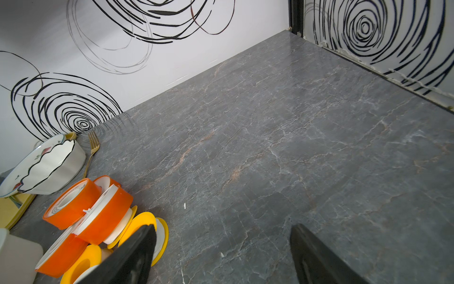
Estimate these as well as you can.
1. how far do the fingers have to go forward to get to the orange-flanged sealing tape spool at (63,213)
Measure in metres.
0.096m.
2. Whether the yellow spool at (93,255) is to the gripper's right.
No.
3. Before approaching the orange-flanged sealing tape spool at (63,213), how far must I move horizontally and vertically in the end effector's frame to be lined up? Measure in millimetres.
Move 229mm to the left and 100mm down.
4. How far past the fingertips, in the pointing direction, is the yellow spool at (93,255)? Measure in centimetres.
Roughly 6.0cm.
